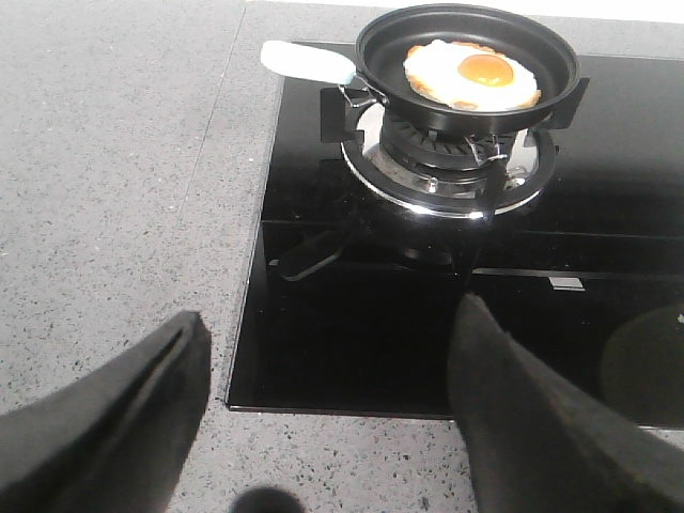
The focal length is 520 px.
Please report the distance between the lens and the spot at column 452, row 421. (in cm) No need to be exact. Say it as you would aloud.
twenty-nine centimetres
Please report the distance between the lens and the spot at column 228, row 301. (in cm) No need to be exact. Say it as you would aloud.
thirty-four centimetres
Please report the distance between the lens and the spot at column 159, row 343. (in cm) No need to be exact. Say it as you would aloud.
nine centimetres
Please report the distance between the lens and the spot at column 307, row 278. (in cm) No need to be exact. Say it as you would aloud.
thirty-six centimetres
